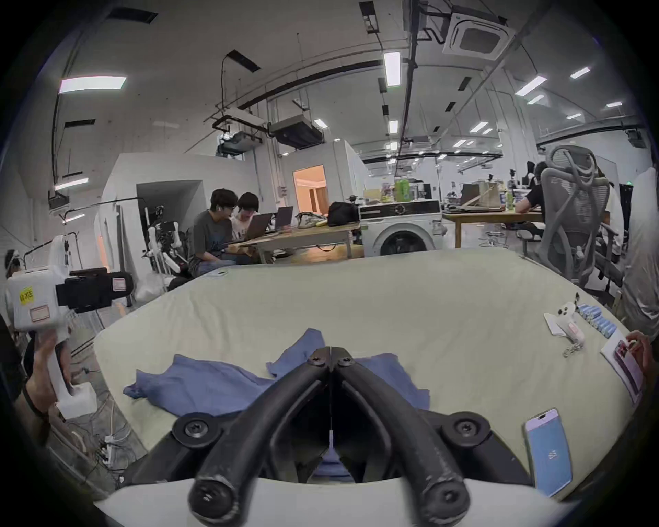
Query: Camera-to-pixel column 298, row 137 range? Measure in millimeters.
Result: 4896 millimetres
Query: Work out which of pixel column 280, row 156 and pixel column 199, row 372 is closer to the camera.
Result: pixel column 199, row 372
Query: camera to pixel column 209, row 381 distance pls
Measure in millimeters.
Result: 309 millimetres
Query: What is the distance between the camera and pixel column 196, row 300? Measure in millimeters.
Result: 758 millimetres
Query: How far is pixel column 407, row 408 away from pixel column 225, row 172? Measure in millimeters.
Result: 6300 millimetres
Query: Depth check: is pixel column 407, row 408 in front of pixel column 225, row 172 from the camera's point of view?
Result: yes
